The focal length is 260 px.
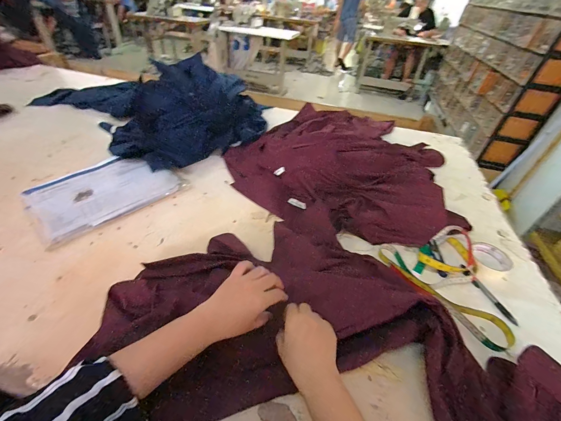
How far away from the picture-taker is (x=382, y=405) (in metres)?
0.375

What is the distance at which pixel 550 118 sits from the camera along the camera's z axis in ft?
5.415

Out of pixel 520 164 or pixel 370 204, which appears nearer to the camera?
pixel 370 204

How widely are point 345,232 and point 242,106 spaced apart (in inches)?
26.74

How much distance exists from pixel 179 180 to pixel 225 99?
1.192 feet

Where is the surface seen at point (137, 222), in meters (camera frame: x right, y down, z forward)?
(-0.330, 0.029, 0.605)

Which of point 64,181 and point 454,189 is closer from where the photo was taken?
point 64,181

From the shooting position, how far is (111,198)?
2.098ft

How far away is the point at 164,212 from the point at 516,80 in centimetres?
233.4

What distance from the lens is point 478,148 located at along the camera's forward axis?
1965 millimetres

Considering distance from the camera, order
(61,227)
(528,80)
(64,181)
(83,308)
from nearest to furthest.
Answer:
1. (83,308)
2. (61,227)
3. (64,181)
4. (528,80)

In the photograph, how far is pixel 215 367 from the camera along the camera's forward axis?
38.1 cm

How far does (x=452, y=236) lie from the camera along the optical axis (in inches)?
25.22

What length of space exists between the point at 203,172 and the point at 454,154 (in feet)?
2.857

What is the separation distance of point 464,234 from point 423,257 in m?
0.131

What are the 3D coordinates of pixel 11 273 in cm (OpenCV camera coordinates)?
(-51.2, 12.0, 49.7)

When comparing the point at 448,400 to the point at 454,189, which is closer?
the point at 448,400

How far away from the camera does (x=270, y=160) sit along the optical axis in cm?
80.2

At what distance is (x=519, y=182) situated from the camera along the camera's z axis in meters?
1.741

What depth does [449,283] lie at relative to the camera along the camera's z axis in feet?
1.750

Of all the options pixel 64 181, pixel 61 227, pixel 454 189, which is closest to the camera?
pixel 61 227

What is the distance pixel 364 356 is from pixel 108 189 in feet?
2.232

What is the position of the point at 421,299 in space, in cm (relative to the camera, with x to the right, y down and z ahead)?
(22.5, 14.1, 41.8)
